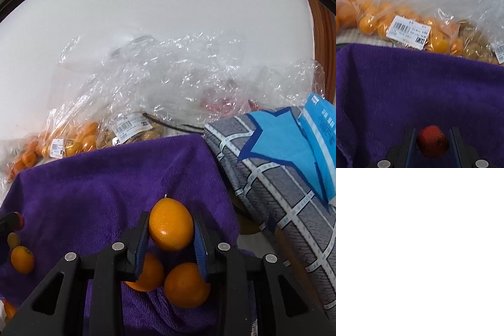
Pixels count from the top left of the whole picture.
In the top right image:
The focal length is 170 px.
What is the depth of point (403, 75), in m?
0.180
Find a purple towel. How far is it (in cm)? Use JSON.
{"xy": [435, 91], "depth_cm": 19.6}
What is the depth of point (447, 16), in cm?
25.9
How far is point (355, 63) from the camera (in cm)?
15.6
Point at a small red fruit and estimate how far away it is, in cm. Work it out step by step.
Position in the image: (432, 141)
Endpoints: (426, 126), (438, 157)
Size in the image = √((438 − 426)² + (157 − 126)²) = 33 px
Physical size ≈ 2.4 cm
Depth = focal length × physical size ÷ size in the image = 170 × 2.4 ÷ 33 = 12.4 cm
